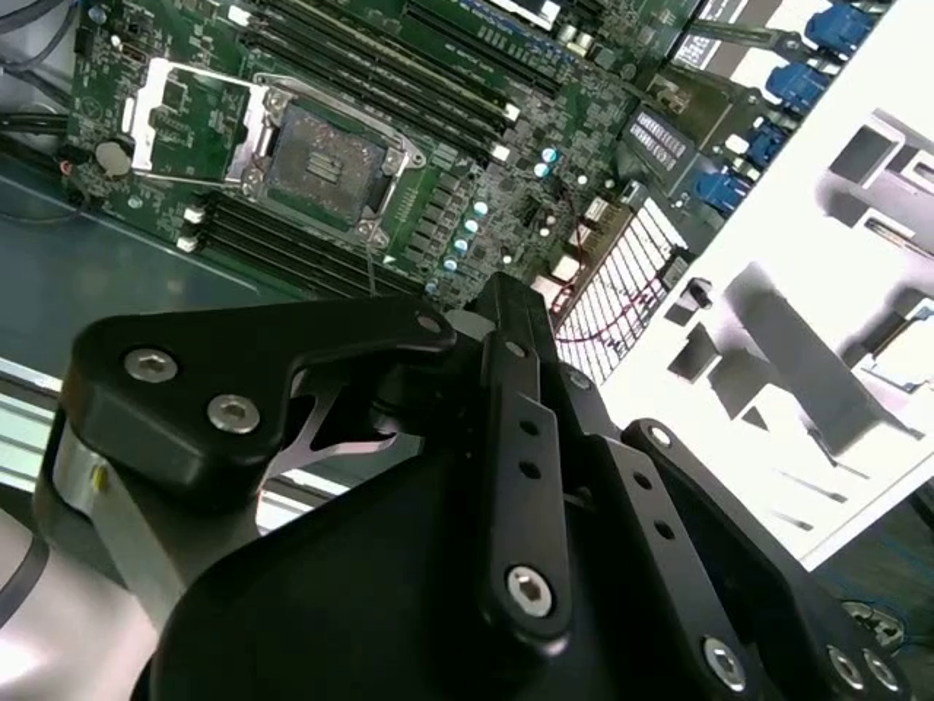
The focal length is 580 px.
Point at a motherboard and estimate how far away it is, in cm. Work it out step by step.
Pixel: (318, 146)
Edge pixels: (69, 154), (619, 154)
Apparent span = 619 - 69 = 550 px
Real span ≈ 32.0 cm
Depth = focal length · real span / apparent span = 580 · 32.0 / 550 = 33.7 cm
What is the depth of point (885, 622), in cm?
191.8
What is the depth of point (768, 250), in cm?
36.9
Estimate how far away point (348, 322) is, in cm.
10.5
